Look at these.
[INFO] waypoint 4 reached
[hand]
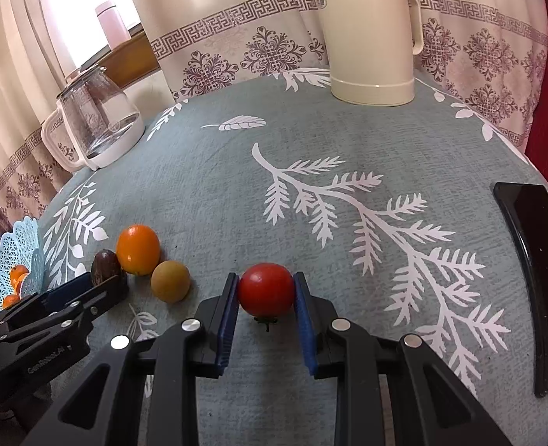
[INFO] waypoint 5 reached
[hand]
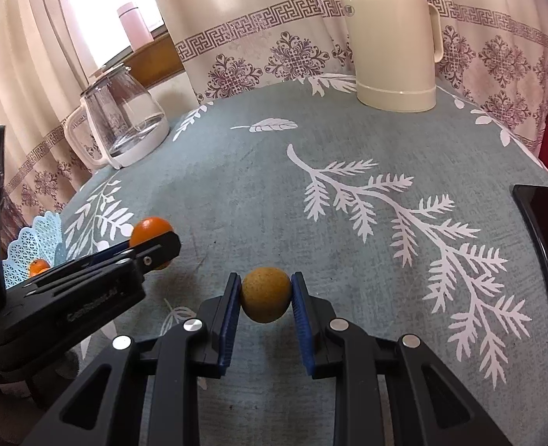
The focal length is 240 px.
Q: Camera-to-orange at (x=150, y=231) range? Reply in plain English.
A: Looks like 157 millimeters.
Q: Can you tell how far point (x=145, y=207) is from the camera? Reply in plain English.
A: I'd say 261 millimeters.
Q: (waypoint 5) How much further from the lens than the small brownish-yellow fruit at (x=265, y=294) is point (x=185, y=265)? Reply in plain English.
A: Around 75 millimeters deeper.
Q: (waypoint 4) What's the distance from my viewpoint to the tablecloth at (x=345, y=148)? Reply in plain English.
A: That's 205 millimeters.
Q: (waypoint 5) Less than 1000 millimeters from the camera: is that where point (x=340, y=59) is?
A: Yes
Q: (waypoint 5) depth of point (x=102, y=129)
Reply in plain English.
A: It's about 348 millimeters away.
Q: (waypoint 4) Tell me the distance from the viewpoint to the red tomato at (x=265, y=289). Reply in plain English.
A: Around 106 millimeters.
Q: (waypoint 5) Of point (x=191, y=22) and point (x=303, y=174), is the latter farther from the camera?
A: No
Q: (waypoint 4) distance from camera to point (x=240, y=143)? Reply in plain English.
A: 253 millimeters or so.
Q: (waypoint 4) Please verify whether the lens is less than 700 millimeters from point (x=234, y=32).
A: Yes
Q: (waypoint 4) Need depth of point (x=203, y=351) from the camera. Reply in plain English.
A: It's roughly 68 millimeters from the lens.
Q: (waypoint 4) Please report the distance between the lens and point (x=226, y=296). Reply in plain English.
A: Somewhere near 96 millimeters.
